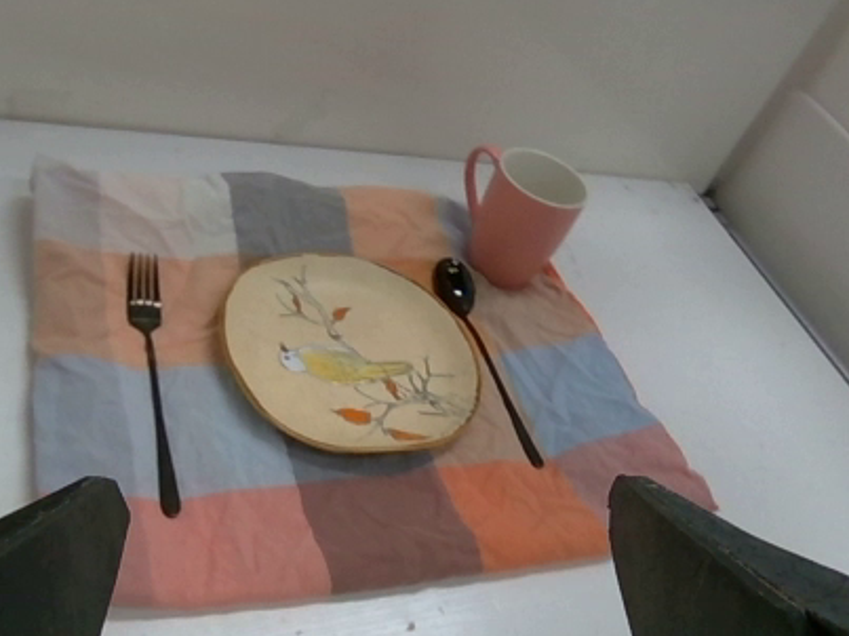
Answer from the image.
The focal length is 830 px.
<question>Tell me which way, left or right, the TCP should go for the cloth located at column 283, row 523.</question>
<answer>left</answer>
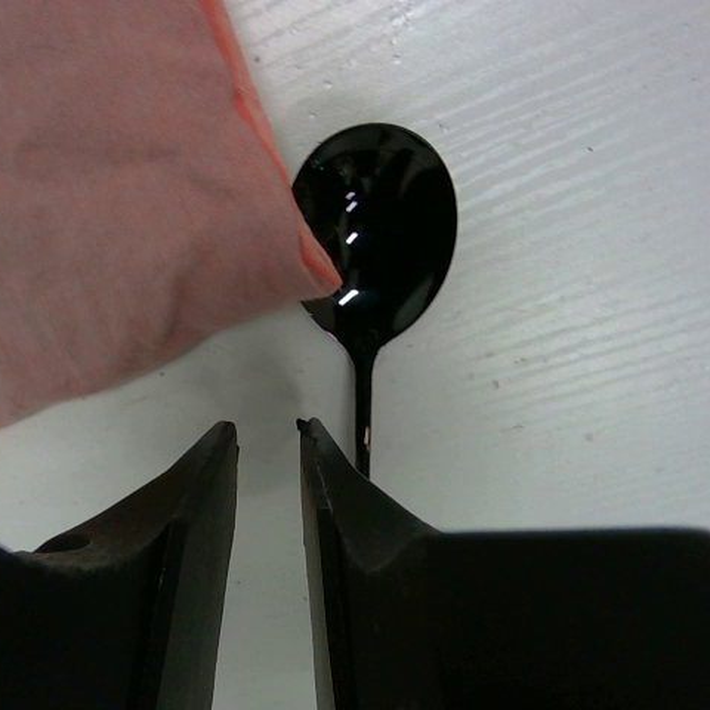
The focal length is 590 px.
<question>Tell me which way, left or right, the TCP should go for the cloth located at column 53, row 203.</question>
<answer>left</answer>
